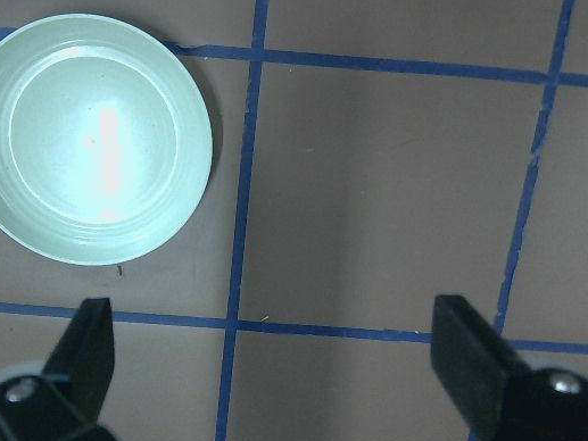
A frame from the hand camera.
In this image, the pale mint plate at (x=85, y=129) sits on the gripper's left.
The remaining forward travel before the fingers are even with the pale mint plate at (x=85, y=129) is twenty-eight centimetres.
